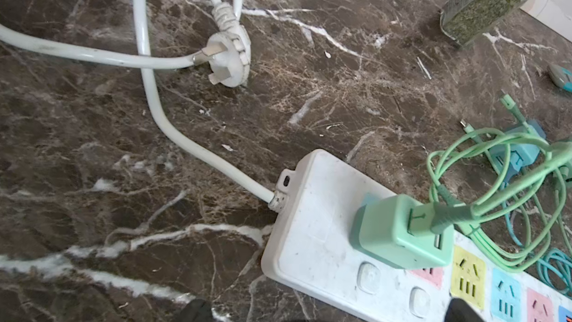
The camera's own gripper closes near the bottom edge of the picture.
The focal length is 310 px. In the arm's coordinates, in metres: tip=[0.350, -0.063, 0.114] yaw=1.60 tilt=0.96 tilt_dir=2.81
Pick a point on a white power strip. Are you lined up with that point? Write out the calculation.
White power strip: pixel (319, 230)
Spot straight below the gripper: (241, 304)
Offset right in the picture ≈ 0.035 m
Offset up in the picture ≈ 0.037 m
Picture right, in the arm's axes = (cos(yaw), sin(yaw)) = (cos(1.60), sin(1.60)) = (-0.029, 1.000)
Picture up, in the arm's axes = (-sin(yaw), cos(yaw)) = (-1.000, -0.029)
Move = offset right × picture right + offset up × picture up = 0.035 × (-0.029, 1.000) + 0.037 × (-1.000, -0.029) = (-0.038, 0.034) m
Target = tip + move = (0.350, -0.063) + (-0.038, 0.034) = (0.312, -0.029) m
Length of the move = √((-0.038)² + 0.034²) = 0.051 m
Lined up (within 0.02 m)? 0.051 ≥ 0.02, so no
